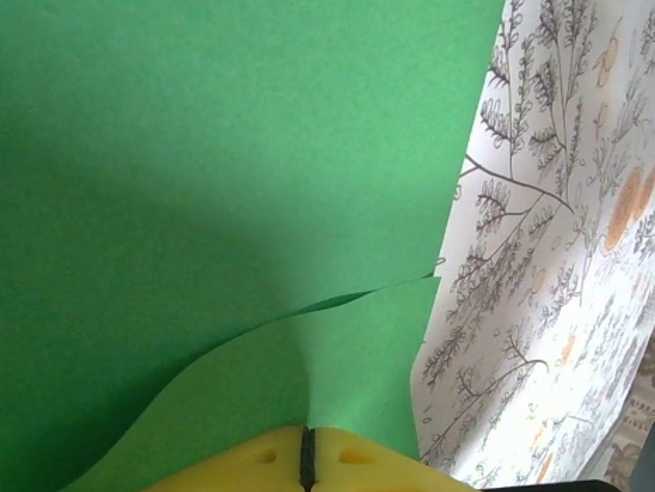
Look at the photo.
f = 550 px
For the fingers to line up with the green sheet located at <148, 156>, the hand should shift 2 cm left.
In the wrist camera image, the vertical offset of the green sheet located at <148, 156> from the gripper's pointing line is 6 cm up.
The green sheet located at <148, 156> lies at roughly 6 cm from the camera.
